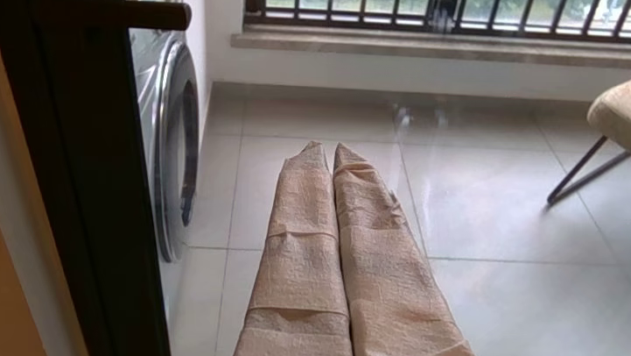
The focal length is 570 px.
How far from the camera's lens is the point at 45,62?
49.9 centimetres

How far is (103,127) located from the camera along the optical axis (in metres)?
0.55

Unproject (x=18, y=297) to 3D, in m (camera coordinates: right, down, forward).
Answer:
(-0.305, 0.123, 0.558)

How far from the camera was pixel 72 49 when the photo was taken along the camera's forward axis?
19.49 inches

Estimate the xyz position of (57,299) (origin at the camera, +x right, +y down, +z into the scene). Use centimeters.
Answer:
(-30.5, 14.4, 64.5)

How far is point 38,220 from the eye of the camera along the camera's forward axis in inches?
23.15

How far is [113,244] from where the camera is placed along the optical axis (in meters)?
0.64

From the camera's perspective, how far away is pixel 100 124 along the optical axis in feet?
1.79

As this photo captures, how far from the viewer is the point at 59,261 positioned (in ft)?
2.10

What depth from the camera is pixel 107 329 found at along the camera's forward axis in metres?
0.73

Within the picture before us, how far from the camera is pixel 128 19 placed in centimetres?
42.1
